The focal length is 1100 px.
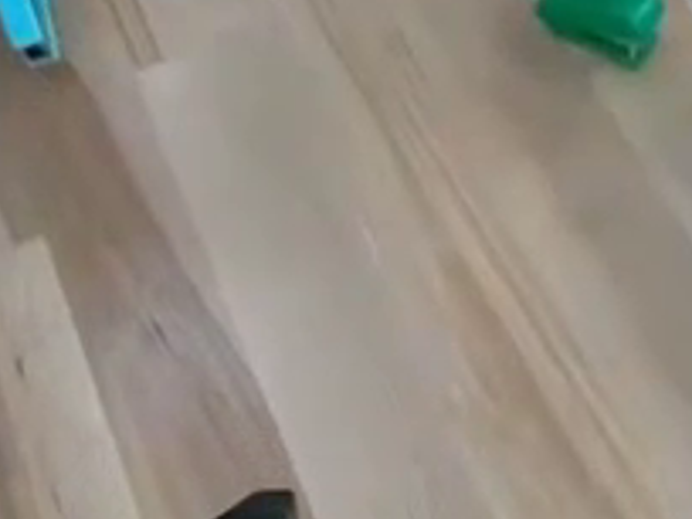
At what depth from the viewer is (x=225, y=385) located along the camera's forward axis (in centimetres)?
32.0

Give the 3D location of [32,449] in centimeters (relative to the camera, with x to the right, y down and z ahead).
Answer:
(-8.9, 5.5, 31.8)

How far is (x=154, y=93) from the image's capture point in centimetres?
37.6

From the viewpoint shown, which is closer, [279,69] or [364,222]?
[364,222]

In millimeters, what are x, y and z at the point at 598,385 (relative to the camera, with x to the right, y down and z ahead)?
(72, 36, 306)

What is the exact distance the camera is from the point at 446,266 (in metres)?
0.331

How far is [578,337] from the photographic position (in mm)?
314

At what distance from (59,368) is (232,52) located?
123mm

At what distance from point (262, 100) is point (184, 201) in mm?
44

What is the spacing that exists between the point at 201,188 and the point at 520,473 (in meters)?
0.136

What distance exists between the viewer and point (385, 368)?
12.47 inches

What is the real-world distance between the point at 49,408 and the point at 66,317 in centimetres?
3.0

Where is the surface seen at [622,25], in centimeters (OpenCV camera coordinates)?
(8.8, -7.3, 34.8)

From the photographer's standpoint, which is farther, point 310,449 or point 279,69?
point 279,69

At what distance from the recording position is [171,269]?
0.342 m

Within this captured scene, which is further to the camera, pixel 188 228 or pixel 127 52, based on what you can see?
pixel 127 52

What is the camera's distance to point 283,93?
37.0 centimetres

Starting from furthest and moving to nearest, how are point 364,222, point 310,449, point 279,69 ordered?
1. point 279,69
2. point 364,222
3. point 310,449

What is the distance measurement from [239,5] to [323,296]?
11.9 centimetres

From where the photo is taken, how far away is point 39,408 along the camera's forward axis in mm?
324

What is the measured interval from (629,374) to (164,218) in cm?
15.0

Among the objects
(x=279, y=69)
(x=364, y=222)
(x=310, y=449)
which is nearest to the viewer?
(x=310, y=449)

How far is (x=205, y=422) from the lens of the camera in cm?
31.5
